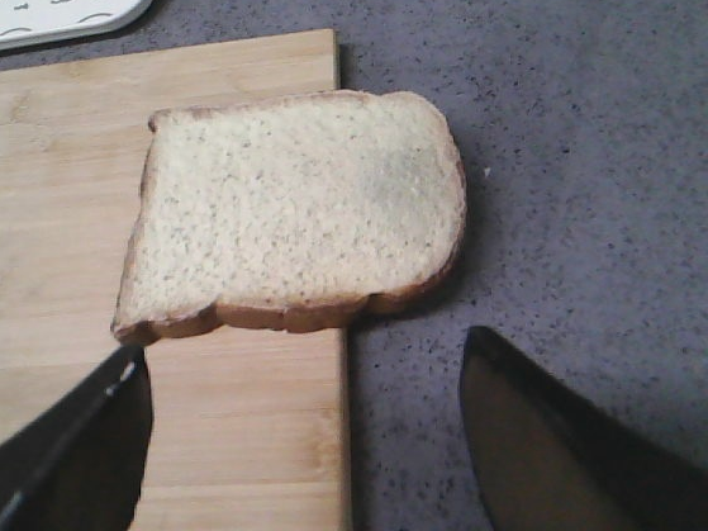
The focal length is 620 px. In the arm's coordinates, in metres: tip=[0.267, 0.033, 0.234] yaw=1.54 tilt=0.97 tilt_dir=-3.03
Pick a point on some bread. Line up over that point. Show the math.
Bread: pixel (298, 213)
Spot straight below the gripper: (394, 501)
Gap right in the picture ≈ -0.024 m
Gap up in the picture ≈ 0.102 m
Picture right, in the arm's axes = (cos(yaw), sin(yaw)) = (cos(1.54), sin(1.54)) = (0.031, 1.000)
Picture up, in the arm's axes = (-sin(yaw), cos(yaw)) = (-1.000, 0.031)
Move = gap right × picture right + gap up × picture up = -0.024 × (0.031, 1.000) + 0.102 × (-1.000, 0.031) = (-0.103, -0.021) m
Target = tip + move = (0.267, 0.033) + (-0.103, -0.021) = (0.164, 0.012) m
Length of the move = √((-0.103)² + (-0.021)²) = 0.105 m
Already lined up (within 0.02 m)? 0.105 ≥ 0.02, so no
